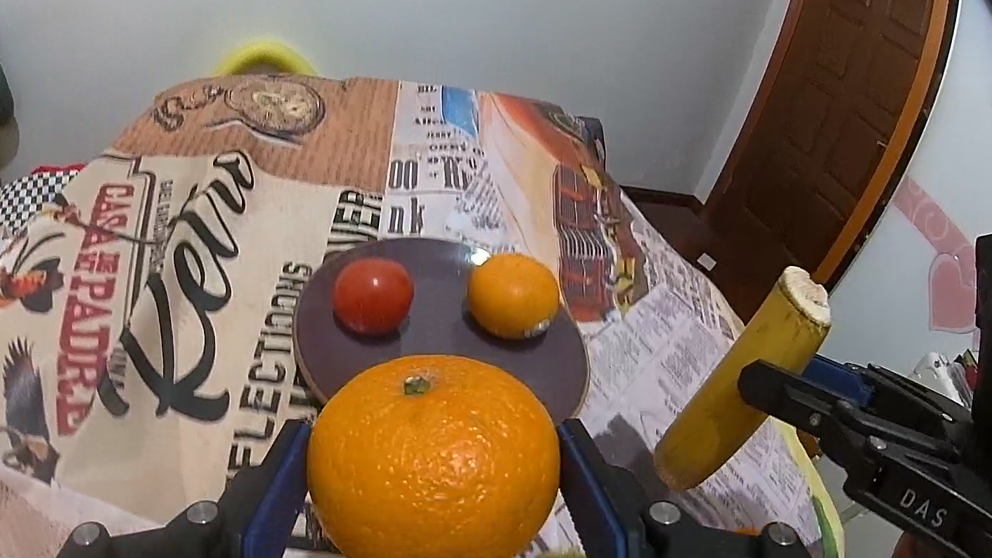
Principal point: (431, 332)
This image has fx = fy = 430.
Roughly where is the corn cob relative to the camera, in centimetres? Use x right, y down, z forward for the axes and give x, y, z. (12.1, 2.8, 14.1)
